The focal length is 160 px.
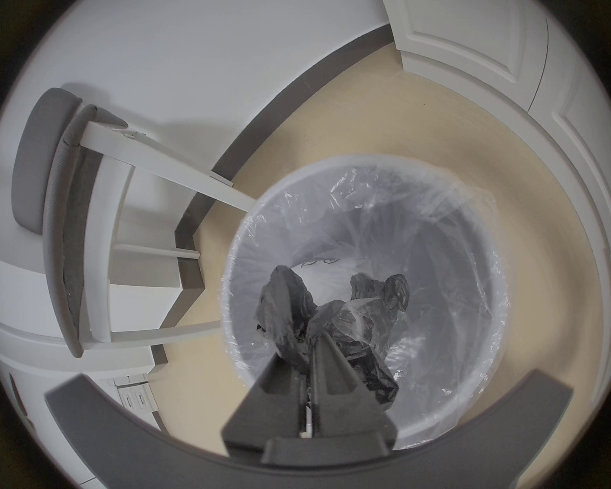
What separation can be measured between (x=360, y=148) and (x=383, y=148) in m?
0.057

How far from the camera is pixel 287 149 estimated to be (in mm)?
484

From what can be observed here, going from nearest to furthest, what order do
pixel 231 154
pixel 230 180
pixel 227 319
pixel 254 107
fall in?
pixel 227 319 → pixel 254 107 → pixel 231 154 → pixel 230 180

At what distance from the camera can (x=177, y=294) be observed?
1.659ft

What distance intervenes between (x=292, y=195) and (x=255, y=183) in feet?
1.492

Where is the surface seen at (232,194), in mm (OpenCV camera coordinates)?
(-113, -79, 235)

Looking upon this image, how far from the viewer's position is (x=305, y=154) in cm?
44.6

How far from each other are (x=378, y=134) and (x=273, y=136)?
37.6 cm

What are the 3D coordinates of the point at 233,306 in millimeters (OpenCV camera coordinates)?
(-73, 61, 154)

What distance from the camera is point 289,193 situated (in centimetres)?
14.0

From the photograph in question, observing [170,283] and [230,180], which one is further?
[230,180]

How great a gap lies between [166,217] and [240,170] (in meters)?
0.365

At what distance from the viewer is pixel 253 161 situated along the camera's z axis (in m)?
0.560

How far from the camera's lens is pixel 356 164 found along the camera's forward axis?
0.109 m

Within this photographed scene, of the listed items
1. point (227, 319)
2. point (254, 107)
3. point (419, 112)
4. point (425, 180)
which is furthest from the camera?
point (254, 107)

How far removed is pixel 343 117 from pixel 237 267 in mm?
503

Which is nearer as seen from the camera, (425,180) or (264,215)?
(425,180)

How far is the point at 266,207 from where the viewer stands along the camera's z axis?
14.7 cm

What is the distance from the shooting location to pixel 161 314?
1.755 ft

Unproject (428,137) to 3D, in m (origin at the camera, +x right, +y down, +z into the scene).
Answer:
(0.291, -0.256, 0.286)

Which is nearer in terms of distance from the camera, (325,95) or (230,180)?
(325,95)

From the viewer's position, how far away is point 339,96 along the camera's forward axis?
425 mm

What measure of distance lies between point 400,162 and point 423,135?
360 mm
